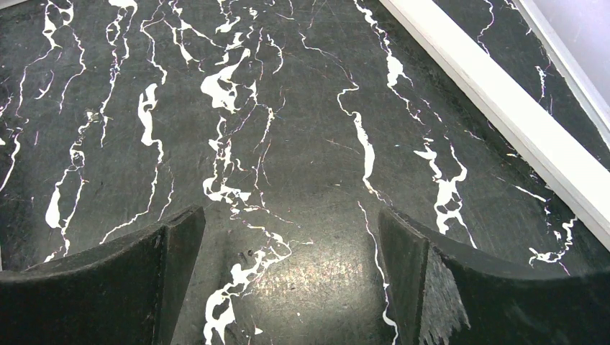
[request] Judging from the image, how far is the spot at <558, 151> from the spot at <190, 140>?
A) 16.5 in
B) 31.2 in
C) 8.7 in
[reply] C
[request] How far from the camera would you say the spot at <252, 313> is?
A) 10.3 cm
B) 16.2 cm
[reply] B
